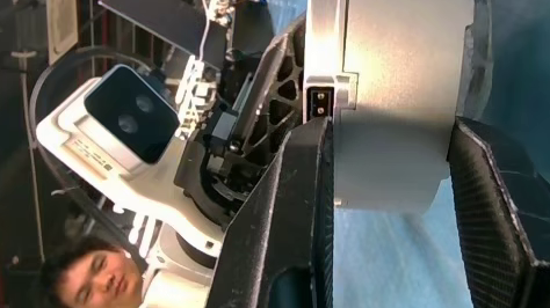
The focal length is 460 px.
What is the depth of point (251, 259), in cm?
6.3
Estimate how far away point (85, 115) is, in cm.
18.4
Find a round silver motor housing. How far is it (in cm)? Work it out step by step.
Pixel: (391, 6)
Opposite edges: (305, 40), (462, 56)
Span in pixels = sqrt((462 - 305)**2 + (56 - 40)**2) = 158 px
True span ~ 3.3 cm
Depth = focal length * true span / span in pixels = 460 * 3.3 / 158 = 9.6 cm
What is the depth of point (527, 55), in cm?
13.0
